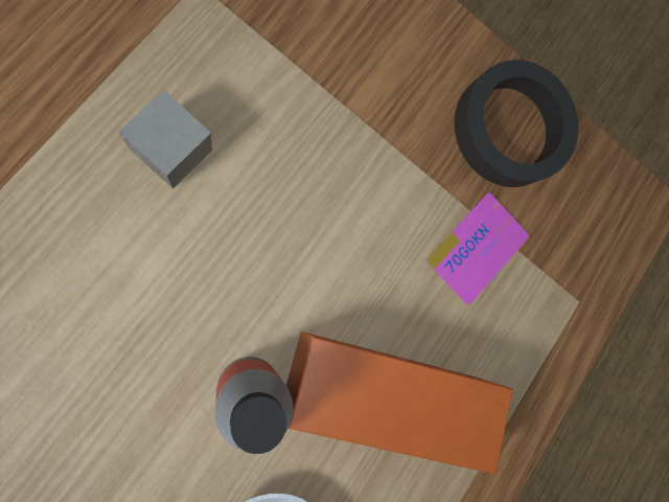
- the block @ (396, 404) vs the bottle @ (252, 406) nearer camera: the bottle
- greater camera distance (the card @ (478, 248), the point at (650, 314)): the point at (650, 314)
- depth reading for the point at (62, 186): 357 millimeters
- Euclidean the bottle @ (252, 406)–the block @ (396, 404): 117 millimeters
- distance from camera to the point at (204, 333): 369 millimeters
- sensor-to-point at (283, 347) distance: 381 millimeters
- the point at (301, 137) z-depth: 399 millimeters
